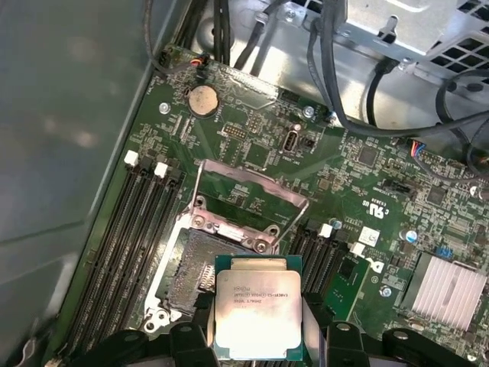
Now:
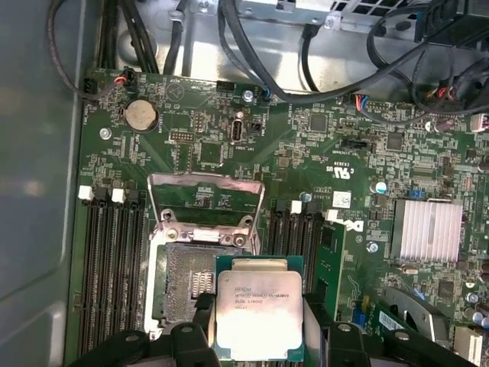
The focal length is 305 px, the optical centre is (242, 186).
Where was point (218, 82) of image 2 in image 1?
[284, 91]
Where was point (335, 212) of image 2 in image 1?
[362, 247]
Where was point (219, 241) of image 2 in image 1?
[241, 242]
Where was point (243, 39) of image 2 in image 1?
[329, 57]
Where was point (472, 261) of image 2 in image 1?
[480, 335]
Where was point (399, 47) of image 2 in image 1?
[465, 106]
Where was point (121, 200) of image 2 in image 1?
[163, 175]
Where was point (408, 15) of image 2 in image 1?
[483, 79]
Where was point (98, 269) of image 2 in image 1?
[118, 233]
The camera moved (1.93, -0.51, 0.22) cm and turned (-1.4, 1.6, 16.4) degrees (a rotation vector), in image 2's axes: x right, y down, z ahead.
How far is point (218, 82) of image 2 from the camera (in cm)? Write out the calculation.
In image 1: (284, 91)
Lens distortion: small
With the camera's turn undone = (284, 91) rotated by (1.4, -1.6, -16.4) degrees = (246, 76)
Disparity in x = 246 - 218 = 28 px
Pixels from centre = 246 - 242 = 4 px
Depth = (focal length * move right - pixels from centre * move ahead) / disparity = (305 * 1.93 - 4 * 0.22) / 28 = (588.65 - 0.88) / 28 = 587.77 / 28 = 21.0 cm
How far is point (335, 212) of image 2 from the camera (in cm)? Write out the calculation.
In image 1: (362, 247)
Lens distortion: small
With the camera's turn undone = (362, 247) rotated by (1.4, -1.6, -16.4) degrees = (363, 204)
Disparity in x = 363 - 335 = 28 px
Pixels from centre = 363 - 242 = 121 px
Depth = (focal length * move right - pixels from centre * move ahead) / disparity = (305 * 1.93 - 121 * 0.22) / 28 = (588.65 - 26.62) / 28 = 562.03 / 28 = 20.1 cm
